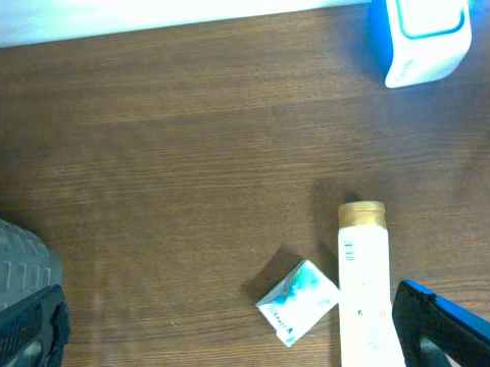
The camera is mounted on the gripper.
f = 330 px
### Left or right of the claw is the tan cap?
Right.

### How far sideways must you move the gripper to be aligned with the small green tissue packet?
Right 72 millimetres.

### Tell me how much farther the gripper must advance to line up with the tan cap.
232 millimetres.

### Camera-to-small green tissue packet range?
334 millimetres.

